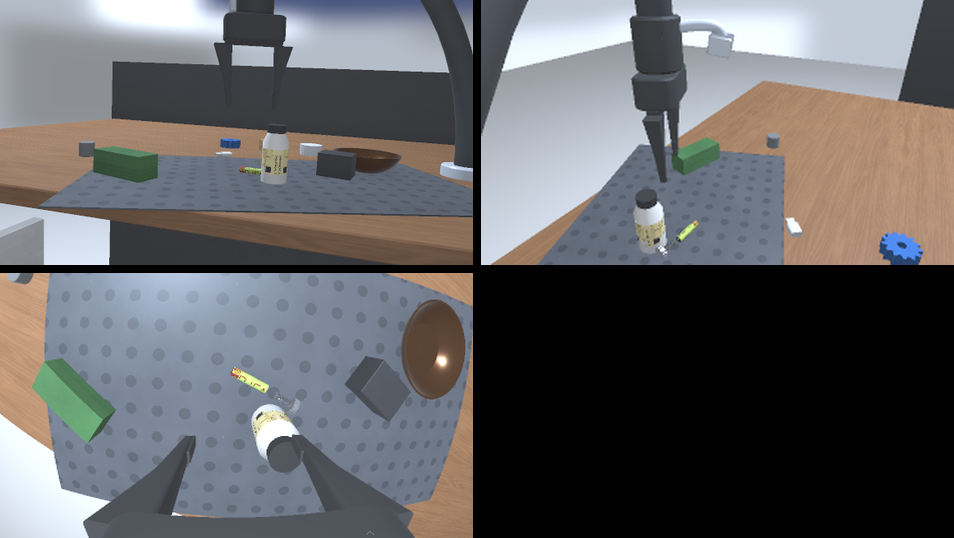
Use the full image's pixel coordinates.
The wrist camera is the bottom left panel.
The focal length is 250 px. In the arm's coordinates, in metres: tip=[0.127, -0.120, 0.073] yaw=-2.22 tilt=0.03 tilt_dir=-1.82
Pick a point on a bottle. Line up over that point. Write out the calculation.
Bottle: at (275, 437)
Where the gripper would land: (237, 398)
Gap right in the picture ≈ 0.029 m
Gap up in the picture ≈ -0.015 m
Picture right, in the arm's axes = (cos(yaw), sin(yaw)) = (cos(-2.22), sin(-2.22)) = (-0.605, -0.797)
Picture up, in the arm's axes = (-sin(yaw), cos(yaw)) = (0.797, -0.605)
Move = gap right × picture right + gap up × picture up = 0.029 × (-0.605, -0.797) + (-0.015) × (0.797, -0.605) = (-0.030, -0.014) m
Target = tip + move = (0.127, -0.120) + (-0.030, -0.014) = (0.097, -0.134) m
Distance to move = √((-0.030)² + (-0.014)²) = 0.033 m
Lined up already (within 0.02 m)? 0.033 ≥ 0.02, so no
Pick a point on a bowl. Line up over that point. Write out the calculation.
Bowl: at (433, 349)
Where the gripper would land: (237, 398)
Gap right in the picture ≈ 0.281 m
Gap up in the picture ≈ 0.064 m
Picture right, in the arm's axes = (cos(yaw), sin(yaw)) = (cos(-2.22), sin(-2.22)) = (-0.605, -0.797)
Picture up, in the arm's axes = (-sin(yaw), cos(yaw)) = (0.797, -0.605)
Move = gap right × picture right + gap up × picture up = 0.281 × (-0.605, -0.797) + 0.064 × (0.797, -0.605) = (-0.119, -0.263) m
Target = tip + move = (0.127, -0.120) + (-0.119, -0.263) = (0.008, -0.383) m
Distance to move = √((-0.119)² + (-0.263)²) = 0.289 m
Lined up already (within 0.02 m)? 0.289 ≥ 0.02, so no
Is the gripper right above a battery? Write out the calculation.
Battery: at (249, 380)
Where the gripper would land: (237, 398)
Gap right in the picture ≈ 0.012 m
Gap up in the picture ≈ 0.023 m
Picture right, in the arm's axes = (cos(yaw), sin(yaw)) = (cos(-2.22), sin(-2.22)) = (-0.605, -0.797)
Picture up, in the arm's axes = (-sin(yaw), cos(yaw)) = (0.797, -0.605)
Move = gap right × picture right + gap up × picture up = 0.012 × (-0.605, -0.797) + 0.023 × (0.797, -0.605) = (0.011, -0.023) m
Target = tip + move = (0.127, -0.120) + (0.011, -0.023) = (0.138, -0.143) m
Distance to move = √(0.011² + (-0.023)²) = 0.025 m
Lined up (within 0.02 m)? 0.025 ≥ 0.02, so no
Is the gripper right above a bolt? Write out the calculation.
Bolt: at (289, 402)
Where the gripper would land: (237, 398)
Gap right in the picture ≈ 0.057 m
Gap up in the picture ≈ -0.003 m
Picture right, in the arm's axes = (cos(yaw), sin(yaw)) = (cos(-2.22), sin(-2.22)) = (-0.605, -0.797)
Picture up, in the arm's axes = (-sin(yaw), cos(yaw)) = (0.797, -0.605)
Move = gap right × picture right + gap up × picture up = 0.057 × (-0.605, -0.797) + (-0.003) × (0.797, -0.605) = (-0.037, -0.044) m
Target = tip + move = (0.127, -0.120) + (-0.037, -0.044) = (0.090, -0.164) m
Distance to move = √((-0.037)² + (-0.044)²) = 0.057 m
Lined up (within 0.02 m)? 0.057 ≥ 0.02, so no
